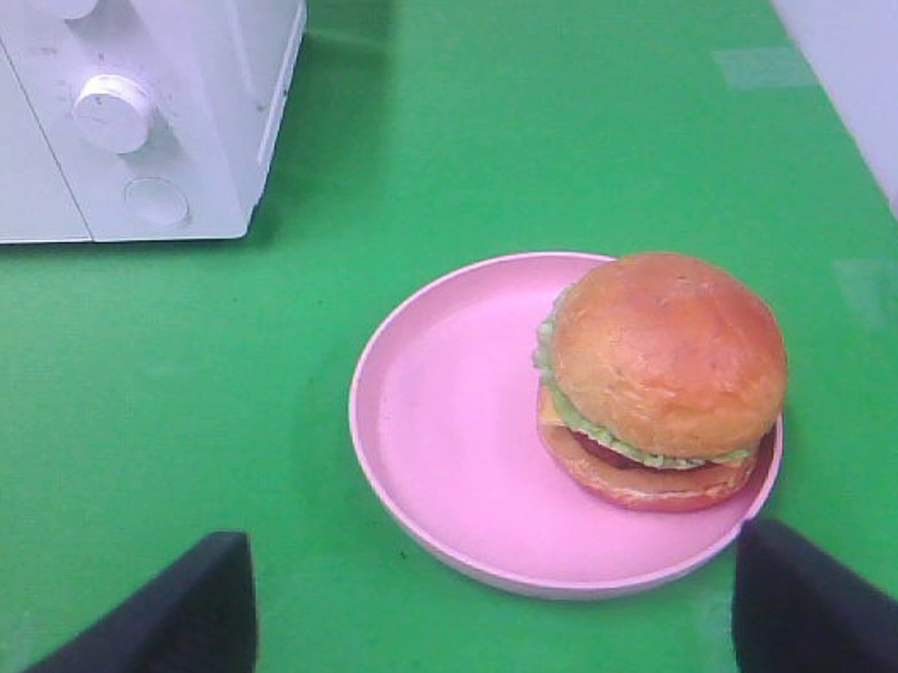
(1) Can you tell me whether the round button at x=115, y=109 or the burger is smaller in real life?
Solution: round button
(2) If you use the round button as a reference, is the burger on the left or the right in the photo?
Solution: right
(3) To bring the round button to the pink plate at x=455, y=460, is the motion to the right or to the left in the image?
Solution: right
(4) Which direction on screen, down or up, brings the burger to the round button?
Solution: up
(5) Is the pink plate at x=455, y=460 located up or down from the burger, as seen in the picture?
Solution: down
